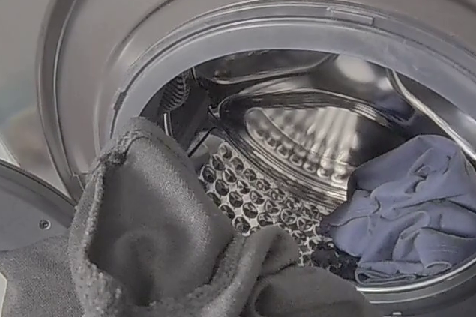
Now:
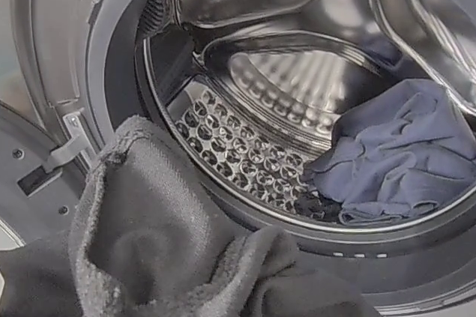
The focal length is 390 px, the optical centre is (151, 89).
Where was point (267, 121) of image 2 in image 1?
[283, 172]
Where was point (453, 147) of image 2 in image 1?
[466, 203]
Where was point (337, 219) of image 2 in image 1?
[353, 276]
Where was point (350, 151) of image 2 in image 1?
[365, 207]
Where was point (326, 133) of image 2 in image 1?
[341, 182]
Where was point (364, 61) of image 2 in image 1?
[376, 116]
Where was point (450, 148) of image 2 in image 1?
[462, 204]
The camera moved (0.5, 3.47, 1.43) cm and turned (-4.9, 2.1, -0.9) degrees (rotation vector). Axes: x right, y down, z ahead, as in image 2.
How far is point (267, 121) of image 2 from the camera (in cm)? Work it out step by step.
Match in image 1: (283, 172)
Lens distortion: too large to triangulate
Depth by eye ≈ 59.0 cm
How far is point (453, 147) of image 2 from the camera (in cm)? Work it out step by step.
Match in image 1: (466, 203)
Lens distortion: too large to triangulate
Depth by eye ≈ 32.7 cm
